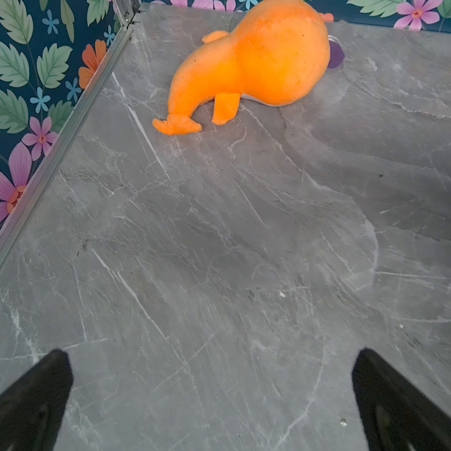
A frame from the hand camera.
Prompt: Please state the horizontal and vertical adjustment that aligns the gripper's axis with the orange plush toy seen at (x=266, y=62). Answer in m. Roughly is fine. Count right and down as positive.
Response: (+0.05, -0.07)

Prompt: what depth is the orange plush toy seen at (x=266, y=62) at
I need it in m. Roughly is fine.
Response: 0.32

